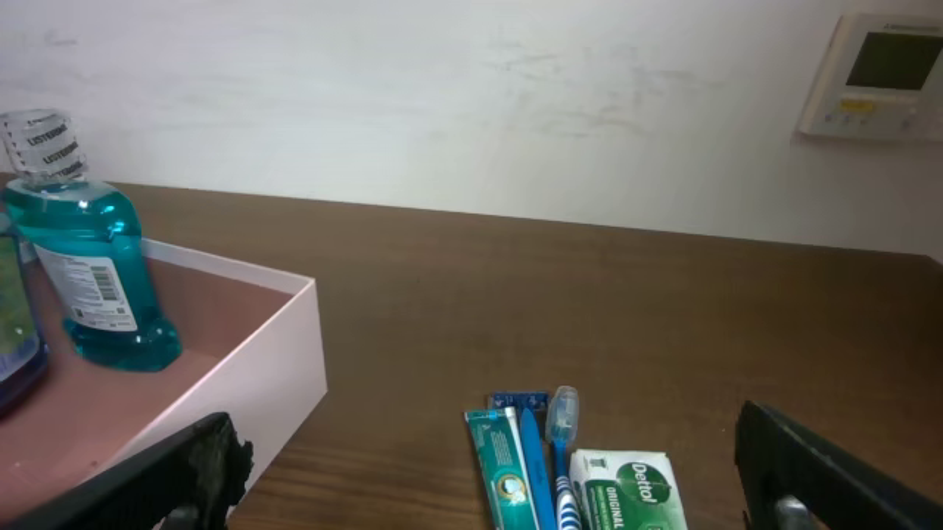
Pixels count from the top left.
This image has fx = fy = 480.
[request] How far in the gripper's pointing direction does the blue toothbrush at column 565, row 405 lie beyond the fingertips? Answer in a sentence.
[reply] Ignoring sideways offset, the blue toothbrush at column 565, row 405 is ahead of the fingertips along the gripper's axis by 16.9 centimeters.
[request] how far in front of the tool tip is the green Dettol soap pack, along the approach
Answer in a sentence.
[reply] The forward offset of the green Dettol soap pack from the gripper's fingertips along the approach axis is 11.0 centimeters.
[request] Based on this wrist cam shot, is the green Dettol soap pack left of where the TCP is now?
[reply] No
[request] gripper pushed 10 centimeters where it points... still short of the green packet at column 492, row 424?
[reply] Yes
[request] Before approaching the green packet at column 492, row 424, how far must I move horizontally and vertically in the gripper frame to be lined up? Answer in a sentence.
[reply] To center the green packet at column 492, row 424 on the tool axis, the gripper moves 1.5 centimeters to the right and 15.0 centimeters down.
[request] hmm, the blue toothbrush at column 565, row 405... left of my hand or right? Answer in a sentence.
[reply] In this image, the blue toothbrush at column 565, row 405 sits on the gripper's right.
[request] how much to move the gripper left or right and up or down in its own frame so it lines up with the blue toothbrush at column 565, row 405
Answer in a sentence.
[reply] Aligning the claw with the blue toothbrush at column 565, row 405 in the gripper's own frame takes 6.2 centimeters to the right and 13.9 centimeters down.
